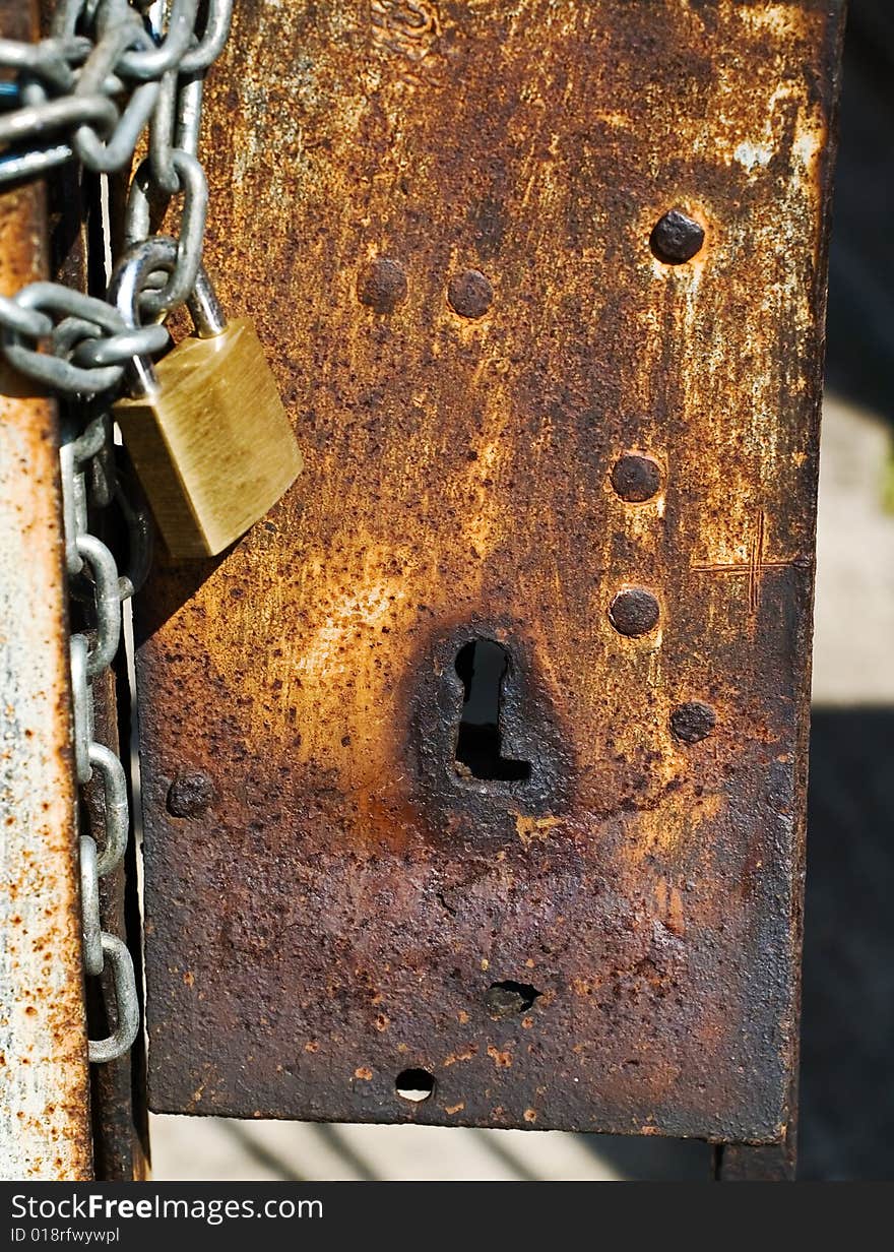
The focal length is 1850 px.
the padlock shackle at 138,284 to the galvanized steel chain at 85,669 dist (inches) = 3.7
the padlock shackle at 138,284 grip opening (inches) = 0.9
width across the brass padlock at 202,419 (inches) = 1.5
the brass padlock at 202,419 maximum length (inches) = 3.0
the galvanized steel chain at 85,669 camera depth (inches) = 17.6
